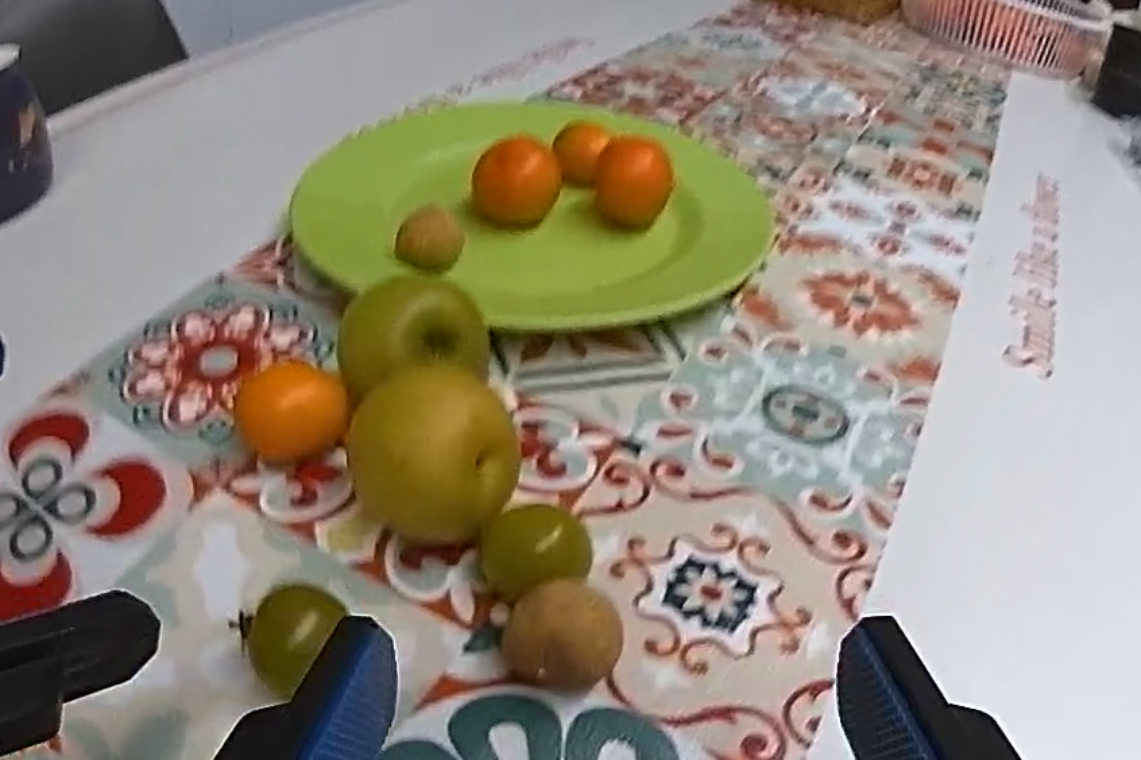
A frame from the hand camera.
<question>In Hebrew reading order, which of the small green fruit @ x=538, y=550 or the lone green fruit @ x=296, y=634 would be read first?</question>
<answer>the small green fruit</answer>
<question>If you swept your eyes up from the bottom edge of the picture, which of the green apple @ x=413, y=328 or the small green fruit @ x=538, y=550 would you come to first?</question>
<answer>the small green fruit</answer>
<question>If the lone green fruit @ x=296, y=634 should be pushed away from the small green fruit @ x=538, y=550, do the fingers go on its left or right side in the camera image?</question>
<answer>right</answer>
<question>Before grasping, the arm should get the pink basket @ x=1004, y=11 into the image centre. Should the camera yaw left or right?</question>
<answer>right</answer>
